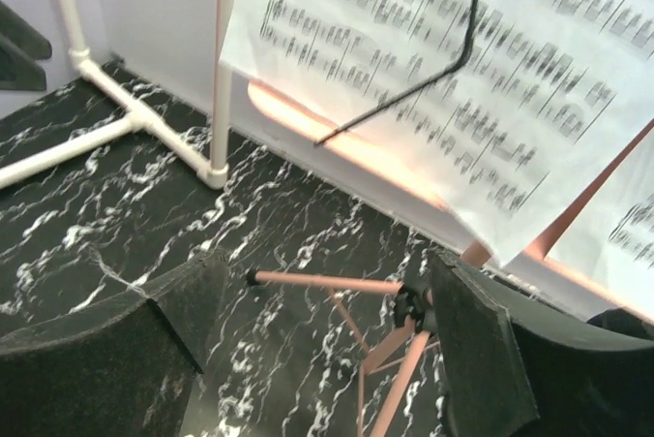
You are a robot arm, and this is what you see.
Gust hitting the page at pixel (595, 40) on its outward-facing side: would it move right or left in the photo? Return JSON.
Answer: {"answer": "left"}
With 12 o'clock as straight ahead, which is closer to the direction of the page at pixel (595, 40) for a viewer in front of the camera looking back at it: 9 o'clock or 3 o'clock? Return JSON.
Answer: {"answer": "9 o'clock"}
